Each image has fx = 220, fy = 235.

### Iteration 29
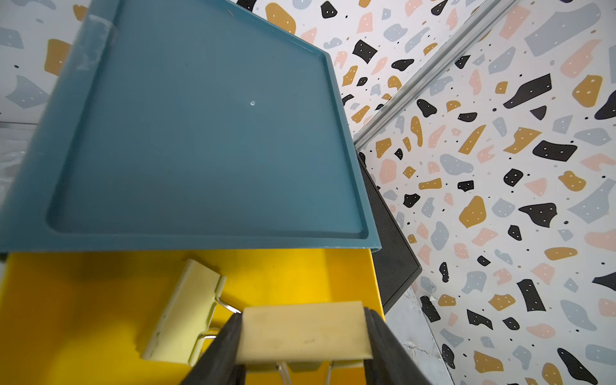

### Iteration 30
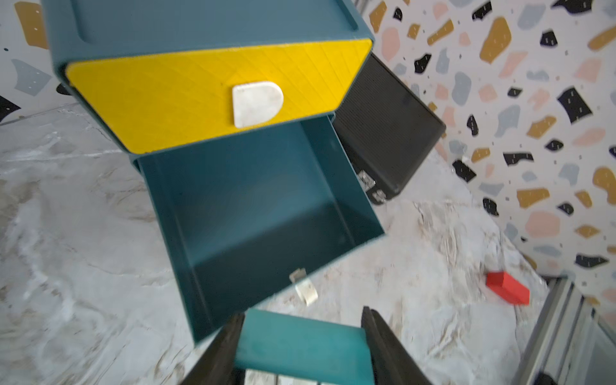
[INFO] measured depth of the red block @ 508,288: 367 millimeters
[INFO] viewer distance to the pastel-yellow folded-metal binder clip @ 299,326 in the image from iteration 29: 79 millimeters
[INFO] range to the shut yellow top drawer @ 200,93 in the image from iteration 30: 132 millimeters
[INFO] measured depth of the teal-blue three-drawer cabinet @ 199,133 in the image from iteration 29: 125 millimeters
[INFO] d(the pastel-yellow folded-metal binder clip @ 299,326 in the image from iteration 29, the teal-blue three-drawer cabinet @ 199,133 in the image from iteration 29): 109 millimeters
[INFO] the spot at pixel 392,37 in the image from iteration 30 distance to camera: 488 millimeters
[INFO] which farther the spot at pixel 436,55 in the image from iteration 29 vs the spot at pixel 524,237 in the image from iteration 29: the spot at pixel 436,55 in the image from iteration 29
